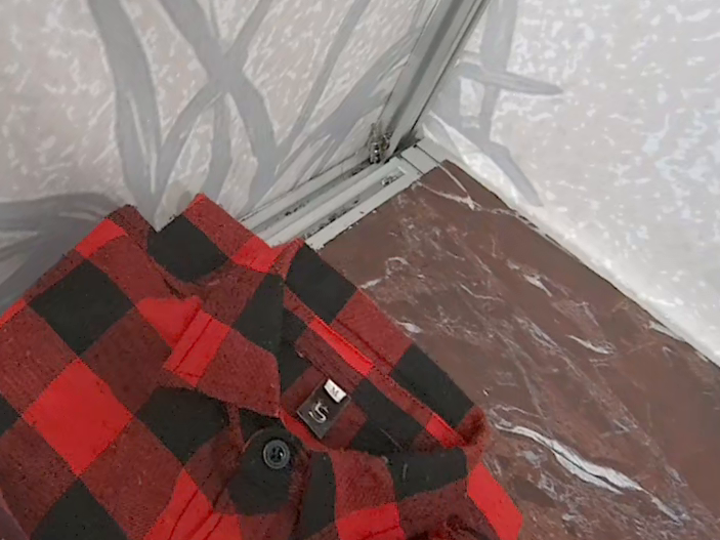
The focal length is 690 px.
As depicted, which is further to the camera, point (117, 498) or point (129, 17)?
point (129, 17)

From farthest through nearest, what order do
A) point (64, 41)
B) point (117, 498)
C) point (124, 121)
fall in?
point (124, 121), point (64, 41), point (117, 498)

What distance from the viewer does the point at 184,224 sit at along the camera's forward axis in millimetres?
399

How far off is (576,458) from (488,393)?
0.213 feet

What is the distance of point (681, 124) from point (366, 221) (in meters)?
0.252

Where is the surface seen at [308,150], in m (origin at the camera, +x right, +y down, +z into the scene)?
(-0.052, -0.102, 0.637)

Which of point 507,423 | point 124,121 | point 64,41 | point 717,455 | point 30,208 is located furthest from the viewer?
point 717,455

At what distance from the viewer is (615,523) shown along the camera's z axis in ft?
1.641

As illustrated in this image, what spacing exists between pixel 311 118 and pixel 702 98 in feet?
0.960

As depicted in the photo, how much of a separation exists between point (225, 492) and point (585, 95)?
0.490 m

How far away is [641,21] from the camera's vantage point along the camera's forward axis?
2.005 feet

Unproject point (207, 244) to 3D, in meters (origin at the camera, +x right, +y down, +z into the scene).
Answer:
(-0.091, -0.014, 0.398)

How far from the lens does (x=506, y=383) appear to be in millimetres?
541

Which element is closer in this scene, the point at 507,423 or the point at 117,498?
the point at 117,498

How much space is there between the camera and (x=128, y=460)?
0.288m

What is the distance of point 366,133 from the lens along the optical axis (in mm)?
728

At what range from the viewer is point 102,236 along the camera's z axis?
34.2cm

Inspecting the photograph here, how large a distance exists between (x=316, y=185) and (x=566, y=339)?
239mm

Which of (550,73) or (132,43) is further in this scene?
(550,73)

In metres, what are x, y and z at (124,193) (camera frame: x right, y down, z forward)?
(-0.154, -0.047, 0.428)

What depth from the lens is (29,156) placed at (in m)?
0.333

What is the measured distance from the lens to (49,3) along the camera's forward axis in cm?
28.4

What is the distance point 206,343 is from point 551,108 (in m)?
0.449
